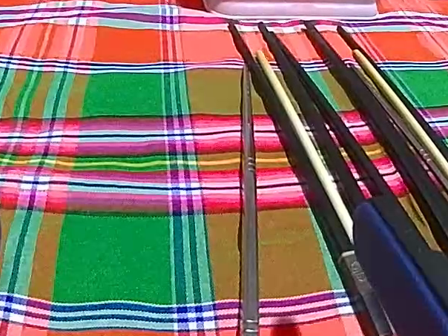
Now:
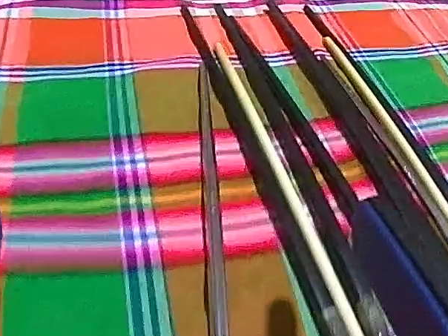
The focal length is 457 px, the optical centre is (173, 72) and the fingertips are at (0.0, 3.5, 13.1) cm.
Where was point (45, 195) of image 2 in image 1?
[104, 156]
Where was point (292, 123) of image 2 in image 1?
[322, 113]
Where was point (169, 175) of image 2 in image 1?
[213, 145]
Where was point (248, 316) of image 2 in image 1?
[277, 254]
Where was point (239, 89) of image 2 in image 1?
[276, 86]
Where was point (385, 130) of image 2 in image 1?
[405, 123]
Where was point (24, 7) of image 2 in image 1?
[90, 18]
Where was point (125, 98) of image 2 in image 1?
[178, 89]
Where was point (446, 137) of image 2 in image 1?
out of view
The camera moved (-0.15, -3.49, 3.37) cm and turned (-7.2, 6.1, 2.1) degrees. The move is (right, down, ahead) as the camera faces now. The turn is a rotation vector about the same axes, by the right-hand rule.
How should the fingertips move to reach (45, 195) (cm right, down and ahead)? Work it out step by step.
In image 1: (104, 156)
Lens distortion: noticeable, but triangulation still works here
Without the rotation = (104, 156) rotated by (7.2, -6.1, -2.1) degrees = (57, 102)
Disparity in y = 102 - 195 = -93 px
Pixels from centre = 102 - 72 = 30 px
Depth = (focal length · move down - pixels from centre · move ahead) / disparity = (457 · (-3.49) - 30 · 3.37) / (-93) = (-1594.93 - 101.1) / (-93) = -1696.03 / (-93) = 18.2 cm
Right of the camera ≈ -5.4 cm
Down from the camera ≈ 5.2 cm
Offset = (right, down, depth) - fingertips = (-5.4, 5.2, 18.2) - (0.0, 3.5, 13.1) = (-5.4, 1.7, 5.1) cm
If I closed now, would that point be between the fingertips? no
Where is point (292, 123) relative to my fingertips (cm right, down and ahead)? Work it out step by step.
In image 1: (322, 113)
Lens distortion: small
Without the rotation = (322, 113) rotated by (7.2, -6.1, -2.1) degrees = (270, 51)
Disparity in y = 51 - 123 = -72 px
Pixels from centre = 51 - 72 = -21 px
Depth = (focal length · move down - pixels from centre · move ahead) / disparity = (457 · (-3.49) - (-21) · 3.37) / (-72) = (-1594.93 - (-70.77)) / (-72) = -1524.16 / (-72) = 21.2 cm
Right of the camera ≈ 5.7 cm
Down from the camera ≈ 2.4 cm
Offset = (right, down, depth) - fingertips = (5.7, 2.4, 21.2) - (0.0, 3.5, 13.1) = (5.7, -1.1, 8.1) cm
If I closed now, would that point be between the fingertips? no
